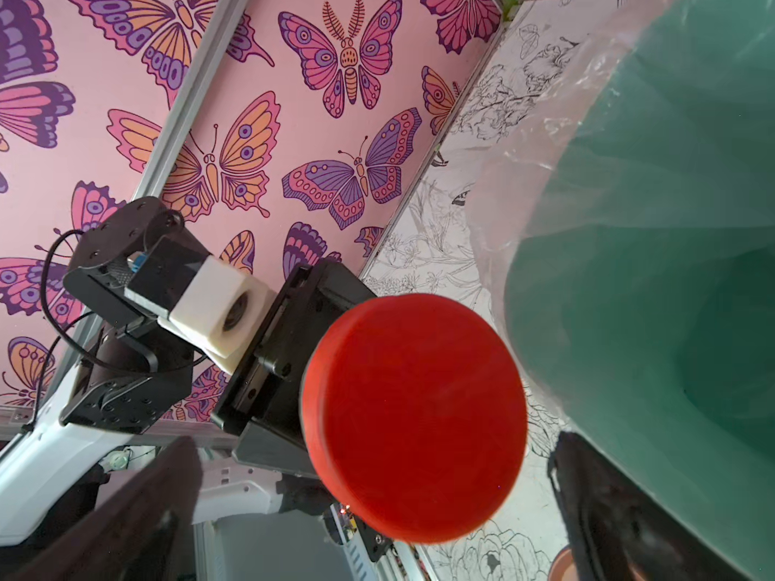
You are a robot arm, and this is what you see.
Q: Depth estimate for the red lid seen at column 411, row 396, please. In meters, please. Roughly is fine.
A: 0.10 m.
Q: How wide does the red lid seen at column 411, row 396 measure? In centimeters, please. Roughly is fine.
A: Something like 7 cm.
